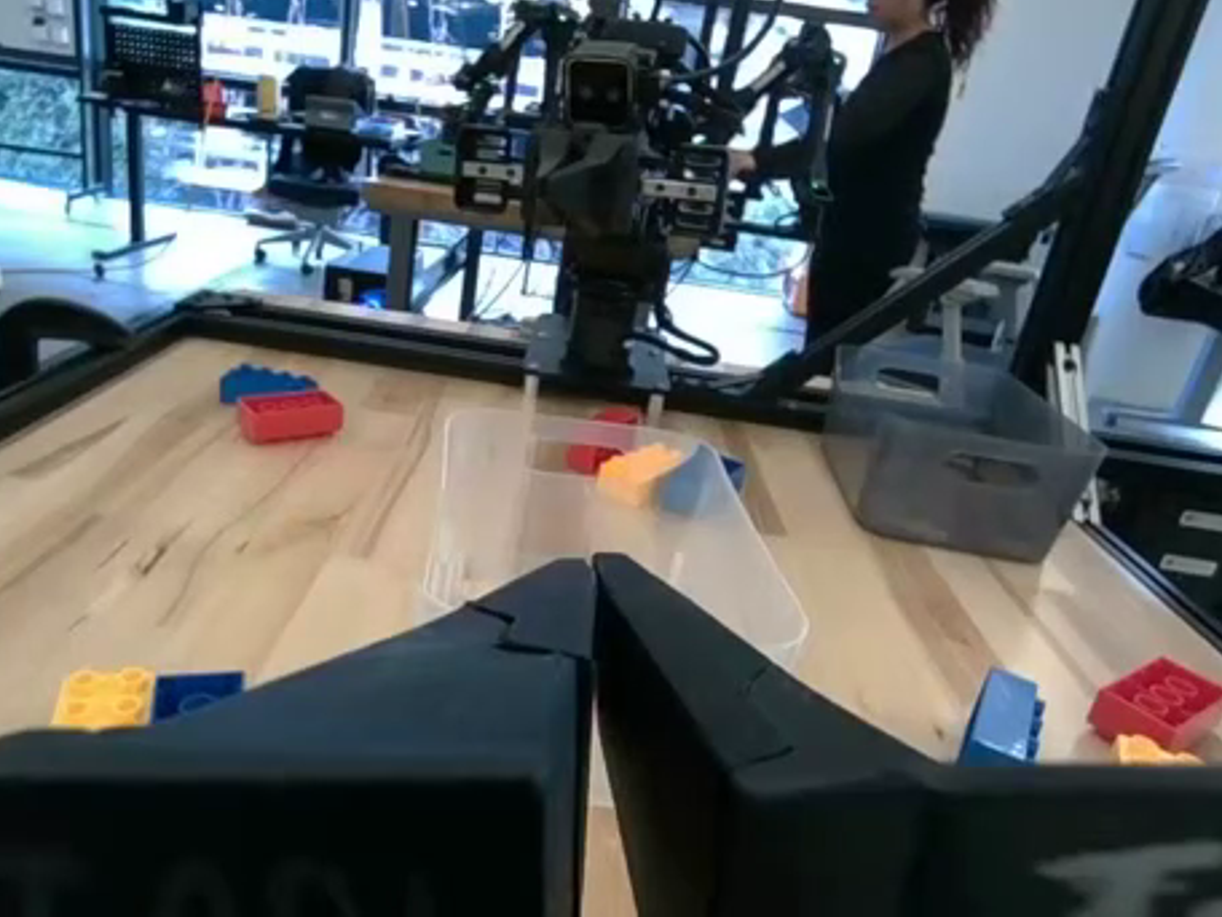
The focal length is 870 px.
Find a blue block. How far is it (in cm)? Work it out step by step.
Pixel: (1000, 738)
Edges: (973, 715), (1037, 733)
Span in pixels = √((1037 - 973)² + (733 - 715)²) = 66 px
Actual span ≈ 2.8 cm
Distance = focal length × actual span / span in pixels = 870 × 2.8 / 66 = 36.9 cm
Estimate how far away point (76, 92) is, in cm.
436.2
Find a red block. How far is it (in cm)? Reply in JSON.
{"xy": [1161, 703], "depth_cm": 39.7}
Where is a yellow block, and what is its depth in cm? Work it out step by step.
Pixel: (103, 701)
Edges: (60, 698), (151, 698)
Span in pixels = 151 - 60 = 91 px
Actual span ≈ 3.2 cm
Distance = focal length × actual span / span in pixels = 870 × 3.2 / 91 = 30.6 cm
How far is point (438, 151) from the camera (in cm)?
226.8
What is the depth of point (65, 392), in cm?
60.2
